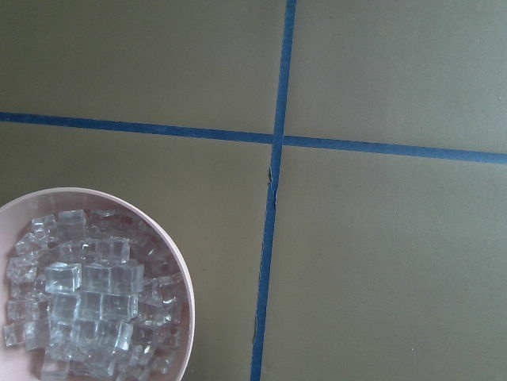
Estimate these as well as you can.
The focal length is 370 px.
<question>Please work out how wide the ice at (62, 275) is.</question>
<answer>The ice at (62, 275): about 0.029 m.</answer>
